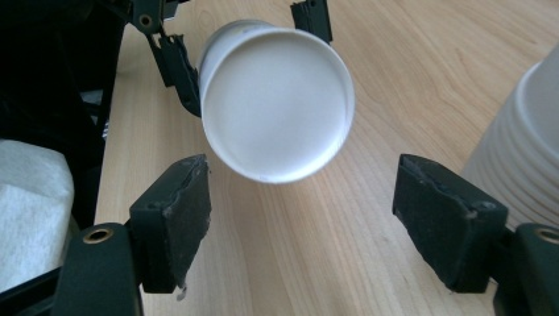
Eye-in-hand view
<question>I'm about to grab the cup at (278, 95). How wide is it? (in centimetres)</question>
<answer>Something like 5.5 centimetres.</answer>
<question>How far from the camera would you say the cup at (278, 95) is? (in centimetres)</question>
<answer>10.3 centimetres or so.</answer>
